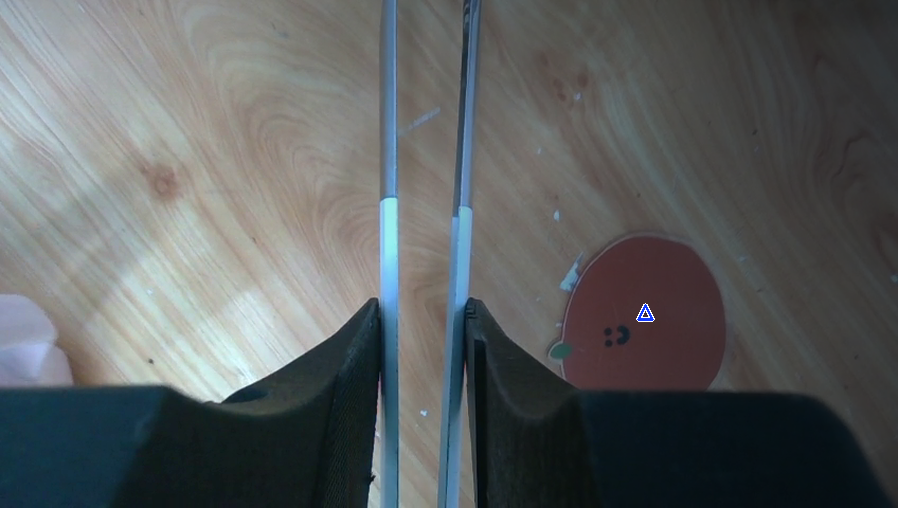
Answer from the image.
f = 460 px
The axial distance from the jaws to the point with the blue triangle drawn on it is 2.9cm.
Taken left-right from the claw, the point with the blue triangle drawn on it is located 9.5cm to the right.
